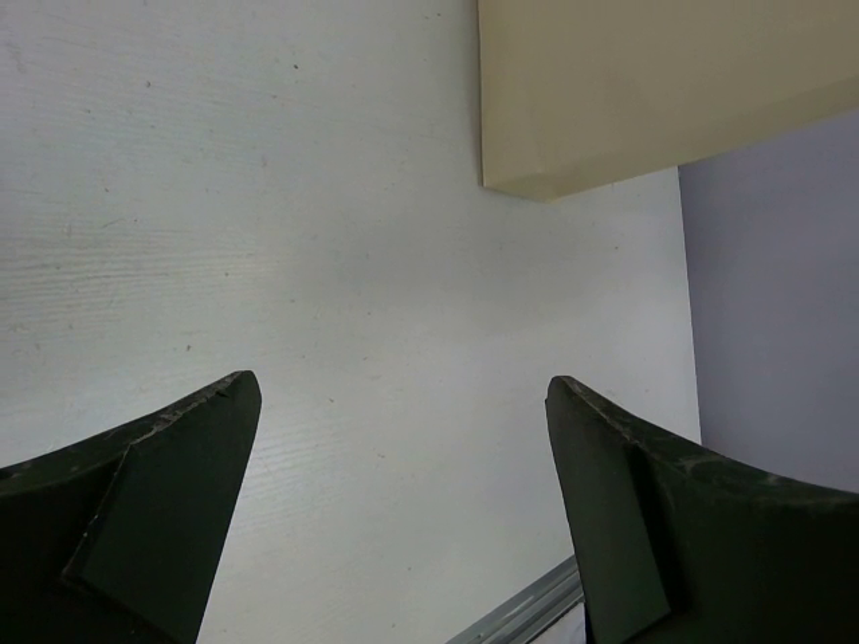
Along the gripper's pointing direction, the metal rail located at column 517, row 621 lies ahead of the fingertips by 7mm.
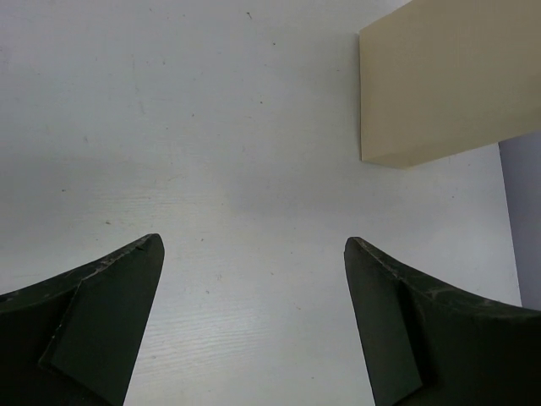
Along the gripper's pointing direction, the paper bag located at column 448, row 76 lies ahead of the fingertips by 280mm.
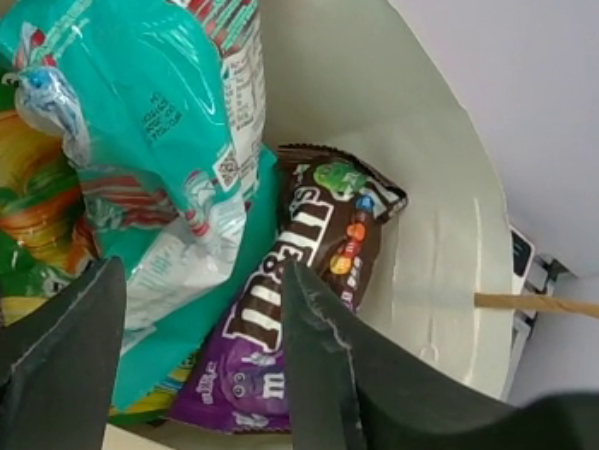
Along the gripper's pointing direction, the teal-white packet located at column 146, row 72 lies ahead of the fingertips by 63mm.
